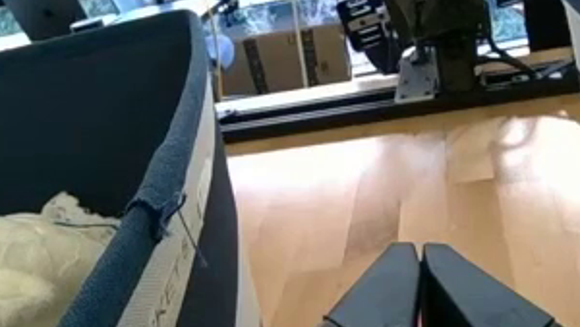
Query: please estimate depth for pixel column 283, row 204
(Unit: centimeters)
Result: 69.5 centimeters
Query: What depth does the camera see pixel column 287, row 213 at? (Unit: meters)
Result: 0.674 meters
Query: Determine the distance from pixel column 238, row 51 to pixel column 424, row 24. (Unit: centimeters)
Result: 310.5 centimeters
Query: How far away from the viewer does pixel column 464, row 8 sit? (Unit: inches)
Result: 24.2 inches
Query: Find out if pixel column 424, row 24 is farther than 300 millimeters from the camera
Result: yes
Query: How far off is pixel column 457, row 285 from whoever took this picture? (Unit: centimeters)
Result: 8.3 centimeters
